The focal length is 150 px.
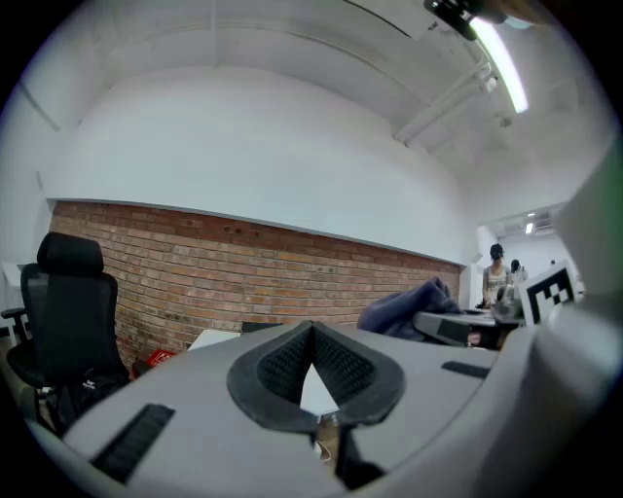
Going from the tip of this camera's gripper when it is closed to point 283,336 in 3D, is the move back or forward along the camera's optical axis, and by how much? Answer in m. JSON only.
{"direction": "back", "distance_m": 0.027}

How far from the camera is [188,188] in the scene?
2.166ft

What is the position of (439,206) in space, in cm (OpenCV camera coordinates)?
(168.3, -55.9, 152.2)

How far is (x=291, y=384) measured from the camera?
7.7 centimetres

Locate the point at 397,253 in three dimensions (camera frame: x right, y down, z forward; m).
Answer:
(0.834, 0.040, 1.294)

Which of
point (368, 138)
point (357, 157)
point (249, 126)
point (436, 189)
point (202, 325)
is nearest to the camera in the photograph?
point (202, 325)

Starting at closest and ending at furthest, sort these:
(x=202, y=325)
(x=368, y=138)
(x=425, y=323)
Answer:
1. (x=425, y=323)
2. (x=202, y=325)
3. (x=368, y=138)

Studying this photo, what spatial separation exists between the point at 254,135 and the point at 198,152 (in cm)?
38.8

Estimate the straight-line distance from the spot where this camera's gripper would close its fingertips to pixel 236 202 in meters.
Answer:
0.827

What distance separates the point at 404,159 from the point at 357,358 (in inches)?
79.33

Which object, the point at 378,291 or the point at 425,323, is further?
the point at 378,291

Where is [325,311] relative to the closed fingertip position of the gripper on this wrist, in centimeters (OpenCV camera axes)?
(9.5, 38.6, 86.9)

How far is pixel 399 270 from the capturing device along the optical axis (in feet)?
4.189

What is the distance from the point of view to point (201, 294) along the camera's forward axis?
2.440 ft

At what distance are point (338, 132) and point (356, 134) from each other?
0.222 meters

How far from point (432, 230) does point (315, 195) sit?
4.652 ft

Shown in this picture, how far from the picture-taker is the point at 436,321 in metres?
0.126

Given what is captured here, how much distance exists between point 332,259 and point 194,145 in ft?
4.045

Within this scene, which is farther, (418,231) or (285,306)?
(418,231)

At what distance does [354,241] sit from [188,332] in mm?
1262

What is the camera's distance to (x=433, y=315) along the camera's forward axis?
133mm

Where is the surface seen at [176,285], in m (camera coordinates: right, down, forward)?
(-0.814, 0.221, 0.695)

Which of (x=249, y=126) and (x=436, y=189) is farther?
(x=436, y=189)

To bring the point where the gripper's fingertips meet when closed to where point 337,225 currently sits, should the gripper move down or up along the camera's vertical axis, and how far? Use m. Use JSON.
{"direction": "up", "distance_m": 0.211}

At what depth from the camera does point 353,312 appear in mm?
1051

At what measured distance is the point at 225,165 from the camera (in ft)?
2.439

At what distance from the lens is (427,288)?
5.92 inches
